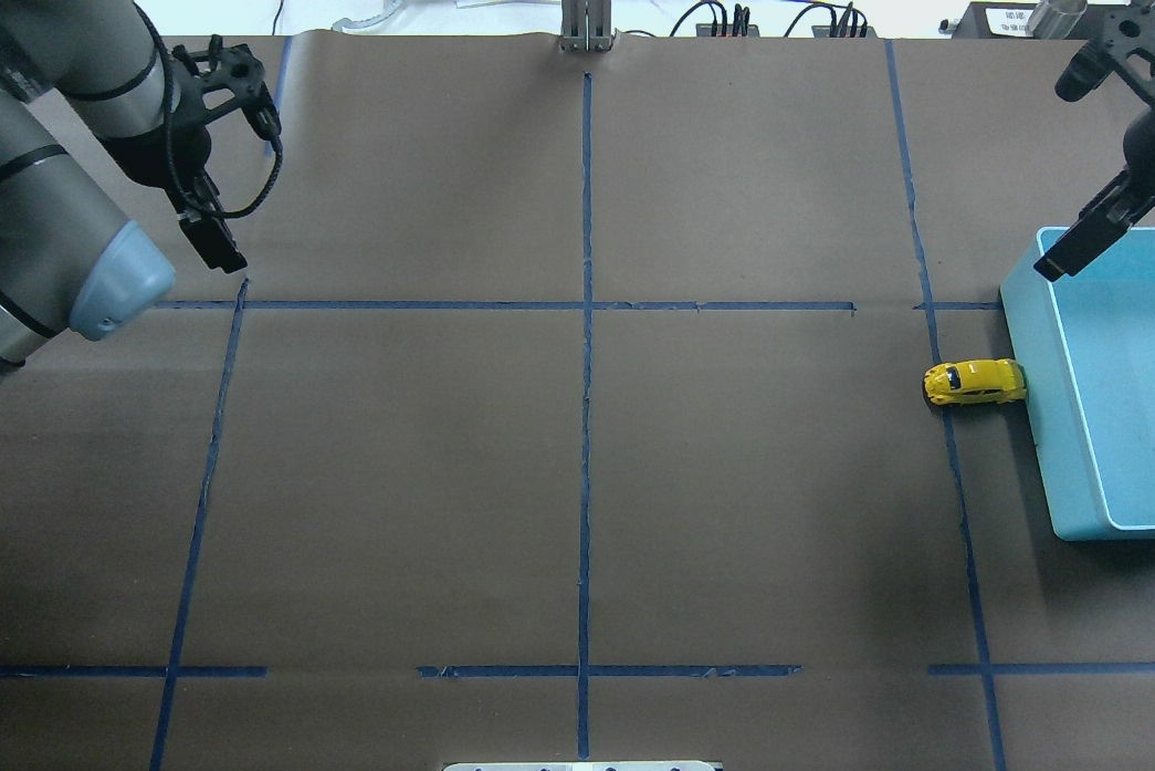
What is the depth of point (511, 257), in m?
0.924
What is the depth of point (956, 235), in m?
0.936
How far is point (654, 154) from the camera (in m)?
0.979
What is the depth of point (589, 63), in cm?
101.9
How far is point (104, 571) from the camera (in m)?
0.788
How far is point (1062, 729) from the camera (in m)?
0.741
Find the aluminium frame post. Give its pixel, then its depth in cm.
(586, 25), 99.3 cm
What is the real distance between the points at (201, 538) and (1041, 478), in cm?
88.4
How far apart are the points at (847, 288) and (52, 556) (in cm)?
90.4
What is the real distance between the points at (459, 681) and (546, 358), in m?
0.351
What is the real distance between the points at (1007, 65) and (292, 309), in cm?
96.7
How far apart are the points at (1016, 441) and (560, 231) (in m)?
0.567
